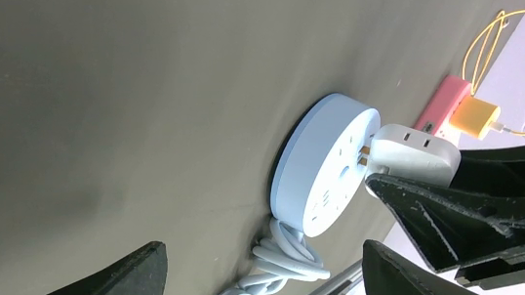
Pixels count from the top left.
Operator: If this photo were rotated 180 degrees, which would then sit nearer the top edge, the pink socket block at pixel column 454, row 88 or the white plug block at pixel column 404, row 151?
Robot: the white plug block
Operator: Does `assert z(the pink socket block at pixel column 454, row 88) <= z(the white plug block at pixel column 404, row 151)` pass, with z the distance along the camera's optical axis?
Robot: no
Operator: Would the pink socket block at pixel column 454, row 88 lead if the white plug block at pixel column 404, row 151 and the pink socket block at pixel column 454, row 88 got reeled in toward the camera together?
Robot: no
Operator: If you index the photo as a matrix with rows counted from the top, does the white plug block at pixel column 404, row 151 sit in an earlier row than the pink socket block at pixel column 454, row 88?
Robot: no
